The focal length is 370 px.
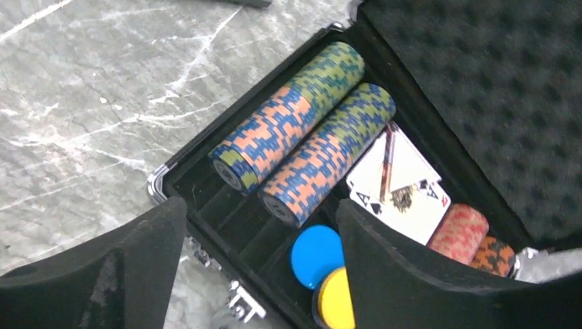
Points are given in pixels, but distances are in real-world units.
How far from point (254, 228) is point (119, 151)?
11.1 cm

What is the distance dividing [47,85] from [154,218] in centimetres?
18.0

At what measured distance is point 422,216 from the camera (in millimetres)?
329

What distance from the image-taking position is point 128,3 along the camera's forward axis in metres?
0.27

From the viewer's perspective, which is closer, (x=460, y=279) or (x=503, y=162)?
(x=460, y=279)

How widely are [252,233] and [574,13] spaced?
0.894 feet

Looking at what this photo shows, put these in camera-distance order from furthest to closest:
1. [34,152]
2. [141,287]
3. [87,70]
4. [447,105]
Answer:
1. [447,105]
2. [87,70]
3. [34,152]
4. [141,287]

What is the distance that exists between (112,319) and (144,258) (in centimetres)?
2.2

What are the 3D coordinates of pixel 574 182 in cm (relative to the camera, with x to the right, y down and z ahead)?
(24.3, 1.5, 32.2)

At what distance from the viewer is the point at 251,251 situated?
268 mm

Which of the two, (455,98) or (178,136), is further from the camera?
(455,98)

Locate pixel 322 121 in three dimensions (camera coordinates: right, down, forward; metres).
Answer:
(0.025, -0.035, 0.296)

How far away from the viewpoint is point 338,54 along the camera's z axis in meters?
0.29

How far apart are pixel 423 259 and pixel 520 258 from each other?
1.135 feet

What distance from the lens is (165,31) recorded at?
0.28 m

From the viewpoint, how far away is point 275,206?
0.869 ft

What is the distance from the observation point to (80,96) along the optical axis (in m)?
0.24

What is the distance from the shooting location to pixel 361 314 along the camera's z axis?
0.12m

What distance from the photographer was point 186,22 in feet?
0.93

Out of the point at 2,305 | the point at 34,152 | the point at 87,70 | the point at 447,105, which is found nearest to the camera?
the point at 2,305

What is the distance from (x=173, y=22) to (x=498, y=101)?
27.3cm

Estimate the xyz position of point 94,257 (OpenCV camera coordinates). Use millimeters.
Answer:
(-47, 22, 84)
